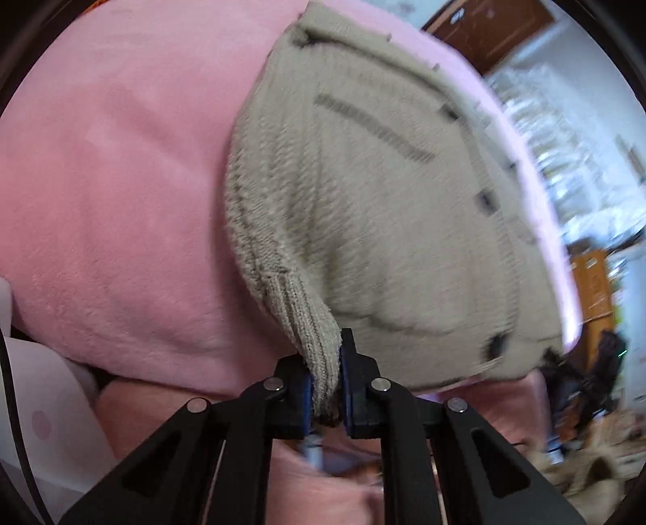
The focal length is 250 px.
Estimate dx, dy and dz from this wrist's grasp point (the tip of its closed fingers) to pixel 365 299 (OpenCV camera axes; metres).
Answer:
(0.025, -0.020, 0.010)

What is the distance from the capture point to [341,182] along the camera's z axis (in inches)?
5.71

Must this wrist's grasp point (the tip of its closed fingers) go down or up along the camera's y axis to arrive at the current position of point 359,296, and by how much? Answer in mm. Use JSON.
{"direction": "up", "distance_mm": 22}

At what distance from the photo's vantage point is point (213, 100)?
0.135 metres

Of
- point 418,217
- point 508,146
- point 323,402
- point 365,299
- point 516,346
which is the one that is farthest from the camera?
point 508,146

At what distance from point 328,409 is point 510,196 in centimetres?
41.4

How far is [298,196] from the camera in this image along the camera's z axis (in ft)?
0.420

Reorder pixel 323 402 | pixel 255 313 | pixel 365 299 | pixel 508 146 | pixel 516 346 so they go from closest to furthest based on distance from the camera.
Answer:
1. pixel 323 402
2. pixel 255 313
3. pixel 365 299
4. pixel 516 346
5. pixel 508 146

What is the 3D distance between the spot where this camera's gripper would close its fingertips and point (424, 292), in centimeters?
7.9

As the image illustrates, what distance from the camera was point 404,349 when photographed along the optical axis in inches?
6.01

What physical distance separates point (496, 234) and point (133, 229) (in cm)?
31.8

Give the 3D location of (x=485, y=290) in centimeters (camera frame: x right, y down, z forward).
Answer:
(15.1, 1.5, 19.3)

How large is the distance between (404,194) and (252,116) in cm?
12.2

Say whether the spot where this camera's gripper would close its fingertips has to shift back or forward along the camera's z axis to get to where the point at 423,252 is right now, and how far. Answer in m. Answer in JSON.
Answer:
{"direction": "forward", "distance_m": 0.036}

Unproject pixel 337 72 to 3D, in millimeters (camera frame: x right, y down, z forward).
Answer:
(16, -209, 195)

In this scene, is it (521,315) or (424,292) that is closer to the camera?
(424,292)

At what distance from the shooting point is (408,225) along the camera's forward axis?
167 millimetres

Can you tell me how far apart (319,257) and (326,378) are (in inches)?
2.60

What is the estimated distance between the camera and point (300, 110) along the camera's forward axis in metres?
0.149

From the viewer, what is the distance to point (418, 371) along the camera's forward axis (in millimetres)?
159

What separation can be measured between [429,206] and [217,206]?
0.159 meters

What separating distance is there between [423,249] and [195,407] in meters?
0.164

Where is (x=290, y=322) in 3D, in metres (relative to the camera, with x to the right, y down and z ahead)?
(-0.012, 0.018, 0.091)

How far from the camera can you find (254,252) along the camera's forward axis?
97mm

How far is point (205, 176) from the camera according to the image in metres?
0.122

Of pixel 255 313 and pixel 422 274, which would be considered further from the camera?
pixel 422 274

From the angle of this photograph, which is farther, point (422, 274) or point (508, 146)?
point (508, 146)
